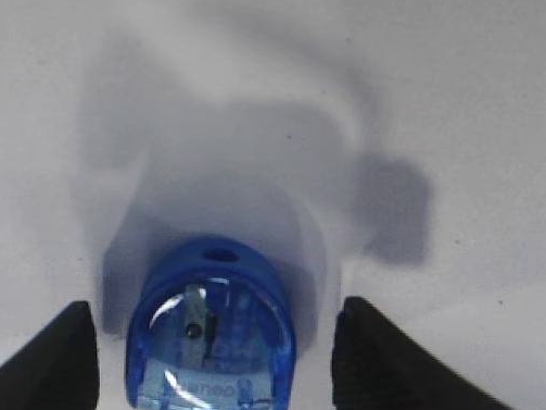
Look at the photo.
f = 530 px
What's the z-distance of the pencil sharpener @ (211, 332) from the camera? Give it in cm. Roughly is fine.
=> The camera sees the pencil sharpener @ (211, 332) at a depth of 11cm.
